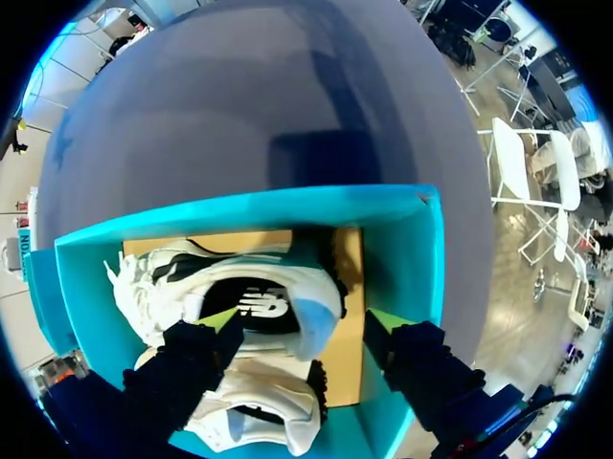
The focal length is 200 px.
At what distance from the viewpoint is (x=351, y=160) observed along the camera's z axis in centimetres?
22.2

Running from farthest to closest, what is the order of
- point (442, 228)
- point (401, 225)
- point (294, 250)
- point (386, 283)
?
point (294, 250)
point (386, 283)
point (401, 225)
point (442, 228)

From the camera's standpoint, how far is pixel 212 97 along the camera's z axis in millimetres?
222

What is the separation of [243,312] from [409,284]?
147mm

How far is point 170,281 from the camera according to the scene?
0.14 metres

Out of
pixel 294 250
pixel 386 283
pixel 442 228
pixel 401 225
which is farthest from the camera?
pixel 294 250

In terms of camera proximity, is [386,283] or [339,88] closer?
[386,283]

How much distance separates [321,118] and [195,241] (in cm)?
21.8

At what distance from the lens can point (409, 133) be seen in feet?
0.72

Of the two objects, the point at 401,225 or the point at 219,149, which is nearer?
the point at 401,225

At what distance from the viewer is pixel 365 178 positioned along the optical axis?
0.22 meters

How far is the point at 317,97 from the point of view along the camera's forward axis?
0.22 m

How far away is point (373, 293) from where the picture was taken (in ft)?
0.62

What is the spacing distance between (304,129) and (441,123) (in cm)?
20.6

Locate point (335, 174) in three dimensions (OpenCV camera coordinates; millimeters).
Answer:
(35, -68, 223)

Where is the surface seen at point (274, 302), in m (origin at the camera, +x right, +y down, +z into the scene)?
(-0.028, 0.063, 0.178)

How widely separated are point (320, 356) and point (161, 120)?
0.42 meters

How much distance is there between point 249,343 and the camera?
0.476 feet

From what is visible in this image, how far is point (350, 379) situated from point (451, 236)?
0.785 feet

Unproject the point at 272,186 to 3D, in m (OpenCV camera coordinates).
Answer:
(-0.037, -0.054, 0.225)

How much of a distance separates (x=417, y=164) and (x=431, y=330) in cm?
22.0

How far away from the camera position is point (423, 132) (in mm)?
218

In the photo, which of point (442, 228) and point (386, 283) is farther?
point (386, 283)
